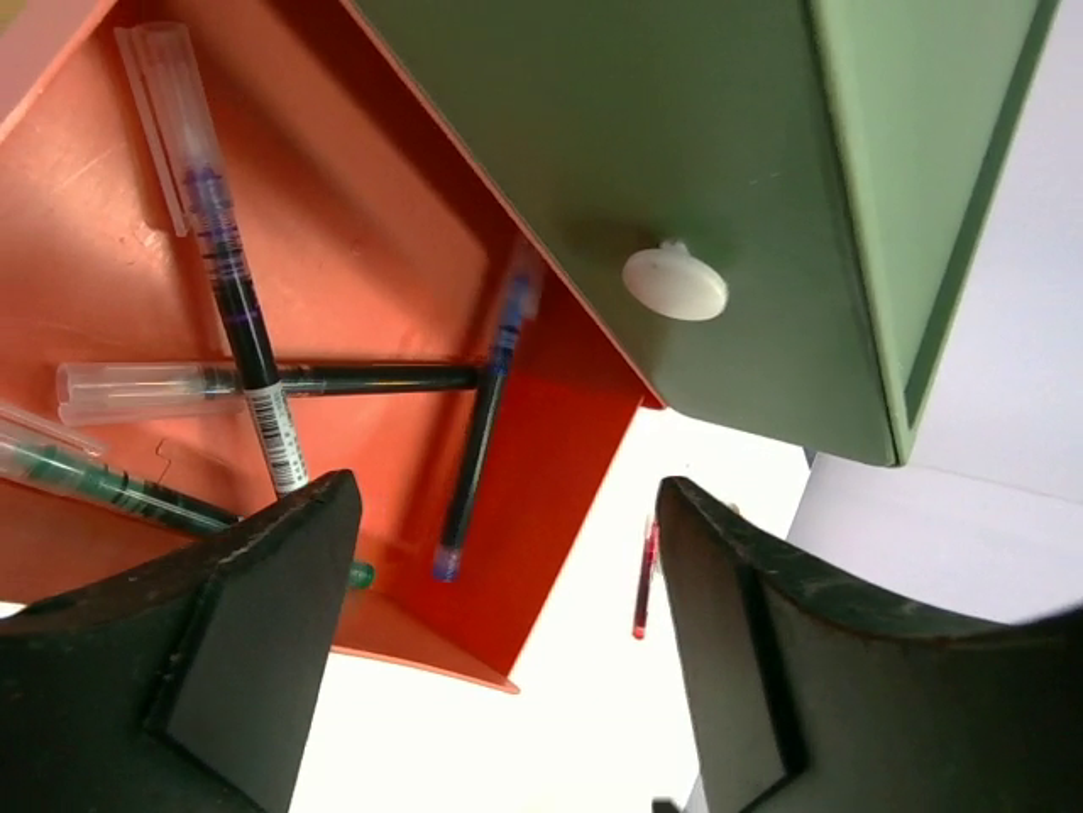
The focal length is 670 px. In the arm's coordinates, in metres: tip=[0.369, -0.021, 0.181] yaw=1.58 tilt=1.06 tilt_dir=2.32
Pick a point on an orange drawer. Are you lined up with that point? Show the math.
Orange drawer: at (378, 241)
Where the gripper would land, going straight down: (297, 428)
Error right in the image ≈ 0.030 m
Error up in the image ≈ 0.054 m
Image right, in the arm's axes = (cos(yaw), sin(yaw)) = (cos(1.58), sin(1.58)) = (-0.009, 1.000)
Image up, in the arm's axes = (-sin(yaw), cos(yaw)) = (-1.000, -0.009)
Move = error right × image right + error up × image up = 0.030 × (-0.009, 1.000) + 0.054 × (-1.000, -0.009) = (-0.054, 0.030) m
Goal = tip + move = (0.369, -0.021) + (-0.054, 0.030) = (0.315, 0.009) m
Distance to move = √((-0.054)² + 0.030²) = 0.062 m
Lined up (within 0.02 m)? 0.062 ≥ 0.02, so no
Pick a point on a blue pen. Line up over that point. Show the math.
Blue pen: at (520, 300)
Where the gripper would land, going straight down: (297, 428)
Error right in the image ≈ 0.095 m
Error up in the image ≈ 0.031 m
Image right, in the arm's axes = (cos(yaw), sin(yaw)) = (cos(1.58), sin(1.58)) = (-0.009, 1.000)
Image up, in the arm's axes = (-sin(yaw), cos(yaw)) = (-1.000, -0.009)
Move = error right × image right + error up × image up = 0.095 × (-0.009, 1.000) + 0.031 × (-1.000, -0.009) = (-0.032, 0.095) m
Goal = tip + move = (0.369, -0.021) + (-0.032, 0.095) = (0.337, 0.074) m
Distance to move = √((-0.032)² + 0.095²) = 0.100 m
Already lined up (within 0.02 m)? 0.100 ≥ 0.02, so no
